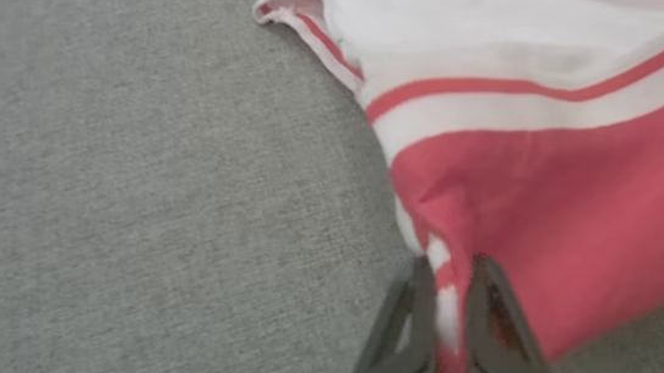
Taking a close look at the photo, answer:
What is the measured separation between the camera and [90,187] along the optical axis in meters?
0.181

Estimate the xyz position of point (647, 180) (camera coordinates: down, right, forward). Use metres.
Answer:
(-0.002, 0.076, 0.135)

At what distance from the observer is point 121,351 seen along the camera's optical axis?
0.151 metres

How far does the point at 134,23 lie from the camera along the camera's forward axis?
8.81 inches

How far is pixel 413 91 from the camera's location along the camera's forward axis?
11.7cm

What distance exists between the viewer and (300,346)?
0.144 m

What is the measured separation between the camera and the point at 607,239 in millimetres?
128

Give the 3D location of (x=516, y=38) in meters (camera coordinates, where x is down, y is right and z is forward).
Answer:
(-0.042, 0.052, 0.167)

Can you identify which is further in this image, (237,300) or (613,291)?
(237,300)

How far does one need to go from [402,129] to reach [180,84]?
0.355ft

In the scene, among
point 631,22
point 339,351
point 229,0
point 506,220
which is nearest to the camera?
point 506,220

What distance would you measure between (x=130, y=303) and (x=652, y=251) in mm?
127

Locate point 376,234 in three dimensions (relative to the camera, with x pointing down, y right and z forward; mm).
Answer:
(13, 12, 158)

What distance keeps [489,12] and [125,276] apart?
0.408 feet

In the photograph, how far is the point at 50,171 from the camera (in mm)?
186

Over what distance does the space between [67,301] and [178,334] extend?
0.100ft

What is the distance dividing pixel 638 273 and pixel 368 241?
6.8 centimetres

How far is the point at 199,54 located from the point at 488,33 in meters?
0.095

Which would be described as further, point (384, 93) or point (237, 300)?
point (237, 300)

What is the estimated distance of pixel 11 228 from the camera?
17.7 centimetres

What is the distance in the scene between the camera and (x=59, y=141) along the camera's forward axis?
194 millimetres

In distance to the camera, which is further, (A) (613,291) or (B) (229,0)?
(B) (229,0)

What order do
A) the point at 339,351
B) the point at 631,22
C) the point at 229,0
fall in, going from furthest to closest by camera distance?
the point at 229,0
the point at 631,22
the point at 339,351
